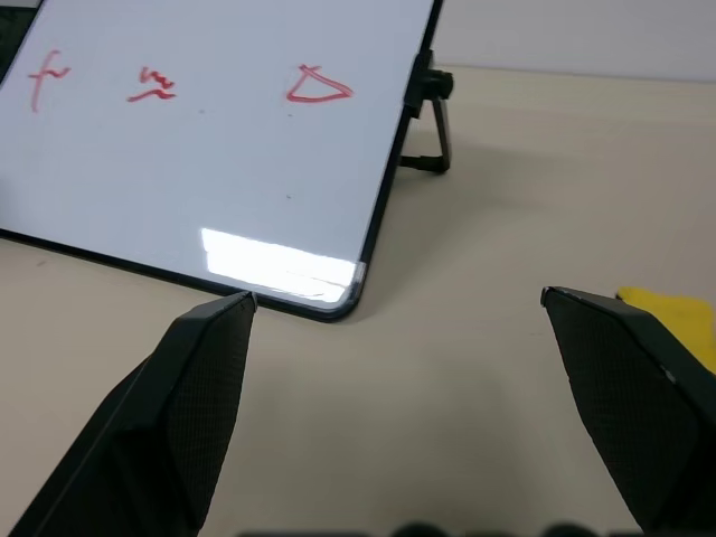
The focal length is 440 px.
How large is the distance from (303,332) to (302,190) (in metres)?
0.070

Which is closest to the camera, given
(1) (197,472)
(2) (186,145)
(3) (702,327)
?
(1) (197,472)

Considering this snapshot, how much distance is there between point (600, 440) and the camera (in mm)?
80

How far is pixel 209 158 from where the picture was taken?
232 millimetres

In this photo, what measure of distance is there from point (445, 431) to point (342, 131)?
147mm

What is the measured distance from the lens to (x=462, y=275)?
0.703 ft

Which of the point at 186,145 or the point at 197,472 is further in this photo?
the point at 186,145

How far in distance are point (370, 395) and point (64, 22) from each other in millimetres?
305

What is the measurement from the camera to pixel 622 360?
73 mm

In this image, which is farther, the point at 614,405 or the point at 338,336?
the point at 338,336

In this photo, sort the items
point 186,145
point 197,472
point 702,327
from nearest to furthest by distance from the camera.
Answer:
point 197,472
point 702,327
point 186,145

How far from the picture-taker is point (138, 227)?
0.232 m

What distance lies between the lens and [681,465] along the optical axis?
0.203 ft

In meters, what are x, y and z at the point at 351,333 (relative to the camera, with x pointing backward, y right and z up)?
(-0.192, 0.000, -0.029)

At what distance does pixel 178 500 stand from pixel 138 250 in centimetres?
18.9

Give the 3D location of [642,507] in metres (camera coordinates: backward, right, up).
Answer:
(-0.069, 0.046, -0.038)

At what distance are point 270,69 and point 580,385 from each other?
0.220 metres

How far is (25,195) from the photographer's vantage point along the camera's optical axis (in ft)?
0.831

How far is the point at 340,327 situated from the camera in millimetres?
196

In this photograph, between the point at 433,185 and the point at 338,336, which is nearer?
the point at 338,336

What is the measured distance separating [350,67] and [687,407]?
0.215 metres

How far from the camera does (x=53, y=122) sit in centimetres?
26.2

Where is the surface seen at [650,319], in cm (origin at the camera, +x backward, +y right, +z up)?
(-7.5, 5.1, -0.9)
